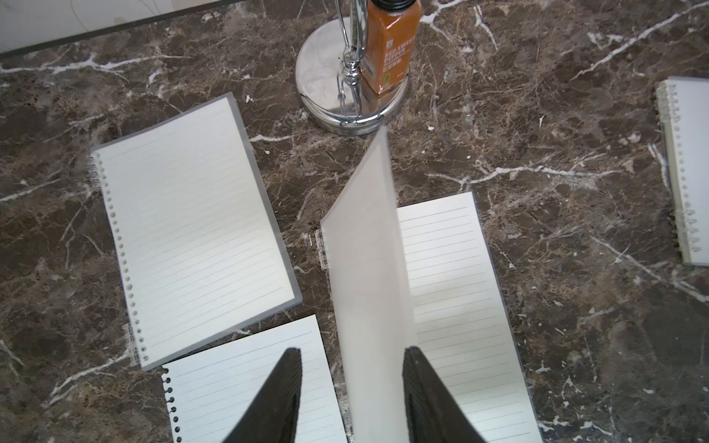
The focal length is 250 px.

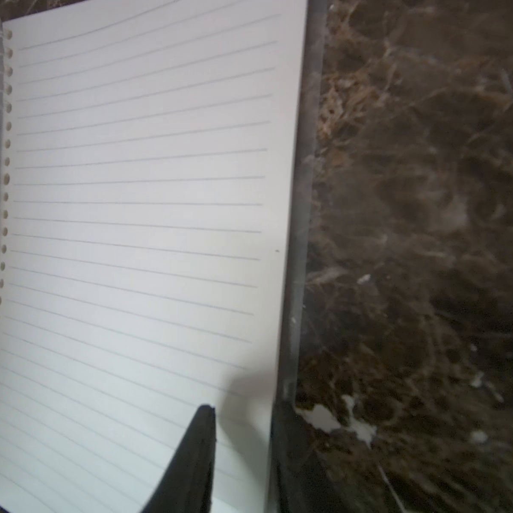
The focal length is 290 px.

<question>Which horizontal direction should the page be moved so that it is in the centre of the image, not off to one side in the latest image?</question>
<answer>right</answer>
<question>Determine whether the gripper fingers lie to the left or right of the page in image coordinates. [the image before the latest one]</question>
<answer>left</answer>
